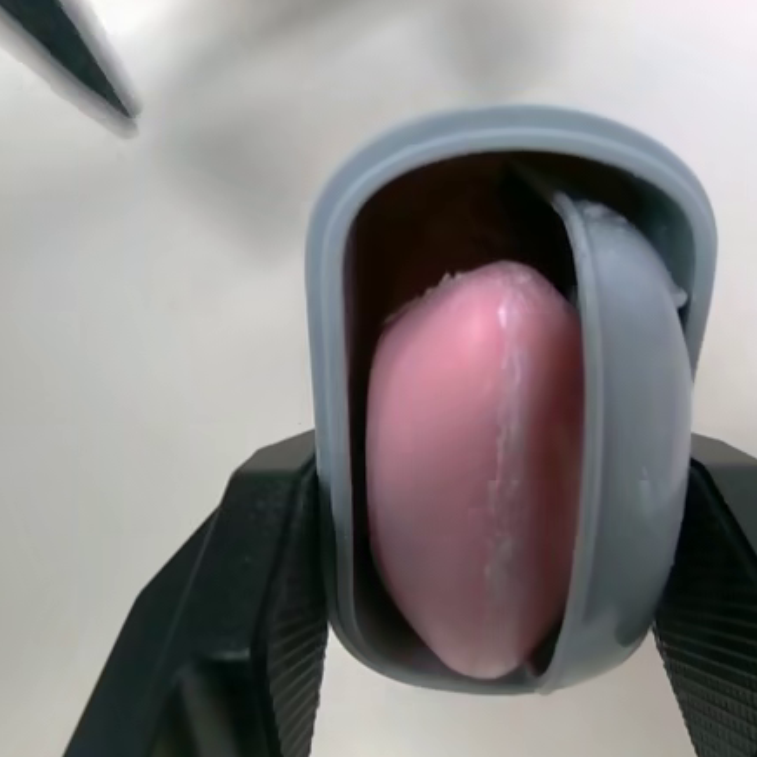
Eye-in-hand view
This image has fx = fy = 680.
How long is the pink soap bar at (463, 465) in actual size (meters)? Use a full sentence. Taking its longest dimension, the pink soap bar at (463, 465) measures about 0.039 meters.
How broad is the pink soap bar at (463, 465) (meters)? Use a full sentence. To grasp the pink soap bar at (463, 465), the gripper must open about 0.020 meters.
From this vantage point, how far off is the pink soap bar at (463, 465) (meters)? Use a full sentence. The depth of the pink soap bar at (463, 465) is 0.060 meters.
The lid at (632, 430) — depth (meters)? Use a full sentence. The range from the camera to the lid at (632, 430) is 0.059 meters.
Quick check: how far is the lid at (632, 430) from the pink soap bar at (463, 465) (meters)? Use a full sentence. The segment joining the lid at (632, 430) and the pink soap bar at (463, 465) has a length of 0.015 meters.
